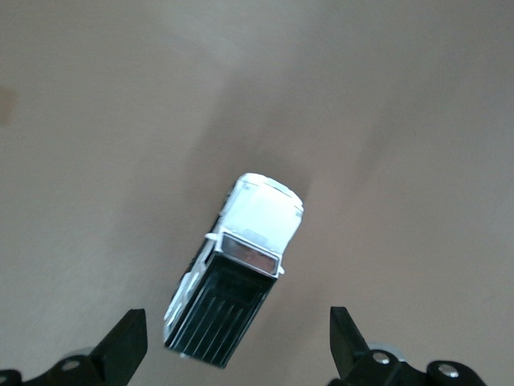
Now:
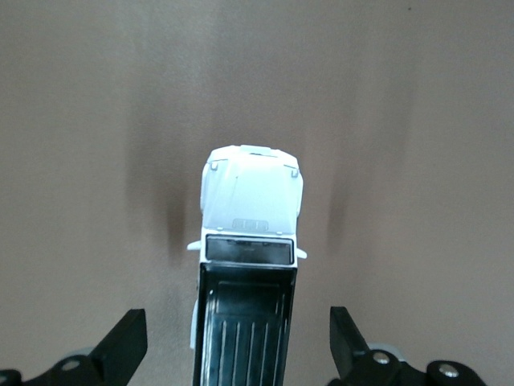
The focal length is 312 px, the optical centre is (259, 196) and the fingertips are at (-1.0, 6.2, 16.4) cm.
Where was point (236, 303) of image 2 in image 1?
[227, 287]
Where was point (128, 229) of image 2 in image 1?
[162, 208]
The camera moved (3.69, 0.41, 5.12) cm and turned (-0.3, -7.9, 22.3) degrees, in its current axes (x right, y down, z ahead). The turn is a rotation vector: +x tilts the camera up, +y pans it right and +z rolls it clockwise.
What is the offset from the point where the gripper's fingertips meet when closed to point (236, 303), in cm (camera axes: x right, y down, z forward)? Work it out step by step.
Match in image 1: (227, 287)
Lens distortion: small
Corrected for the turn = (227, 287) rotated by (0.3, 7.9, -22.3) degrees = (306, 283)
Parallax in x = 306 − 236 = 70 px
Pixels from centre = 306 − 259 = 47 px
Depth = (focal length × move right − pixels from centre × move ahead) / parallax = (312 × 3.69 − 47 × 5.12) / 70 = (1151.28 − 240.64) / 70 = 910.64 / 70 = 13.0 cm
Right of the camera = (x − centre x) × depth / focal length = (236 − 259) × 13.0 / 312 = -1.0 cm
Down from the camera = (y − centre y) × depth / focal length = (303 − 196) × 13.0 / 312 = 4.5 cm
From the fingertips = (right, down, depth) − fingertips = (-1.0, 4.5, 13.0) − (-1.0, 6.2, 16.4) = (0.0, -1.7, -3.4) cm
Between the fingers? no
